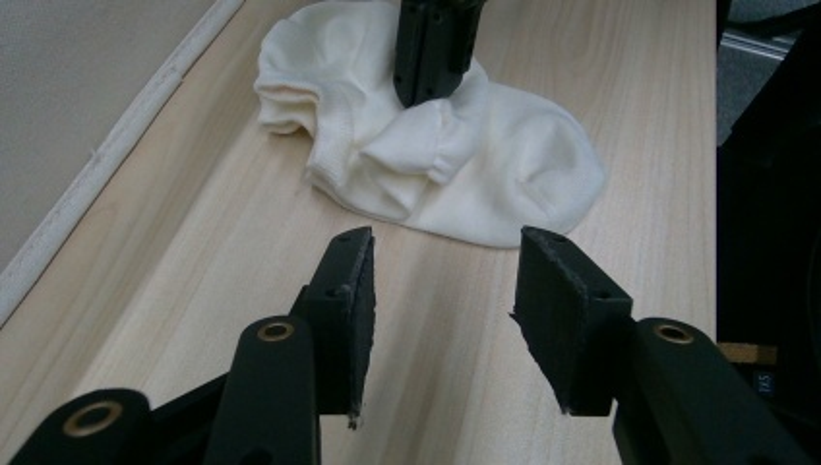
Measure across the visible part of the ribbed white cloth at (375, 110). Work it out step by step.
True size ≈ 15.3 cm
Opposite edges: (264, 42), (570, 228)
Size in the image = √((570 − 264)² + (228 − 42)²) = 358 px
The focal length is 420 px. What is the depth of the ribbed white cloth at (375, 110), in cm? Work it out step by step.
Depth = focal length × true size ÷ size in the image = 420 × 15.3 ÷ 358 = 17.9 cm
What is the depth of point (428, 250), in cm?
16.5
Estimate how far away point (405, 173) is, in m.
0.16
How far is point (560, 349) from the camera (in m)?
0.08
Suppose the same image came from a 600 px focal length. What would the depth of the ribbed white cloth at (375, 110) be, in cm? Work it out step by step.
Depth = focal length × true size ÷ size in the image = 600 × 15.3 ÷ 358 = 25.6 cm
